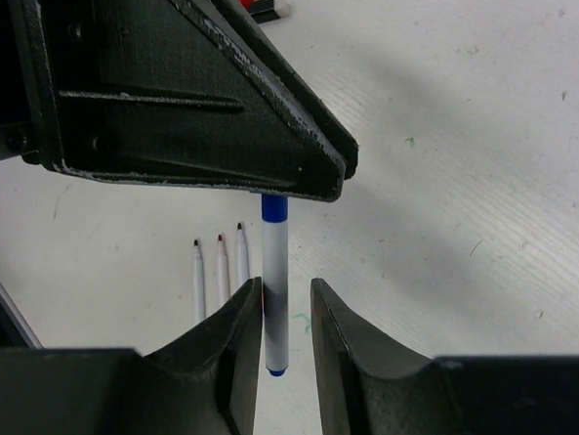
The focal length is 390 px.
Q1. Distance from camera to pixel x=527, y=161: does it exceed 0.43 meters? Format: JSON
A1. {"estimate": false}

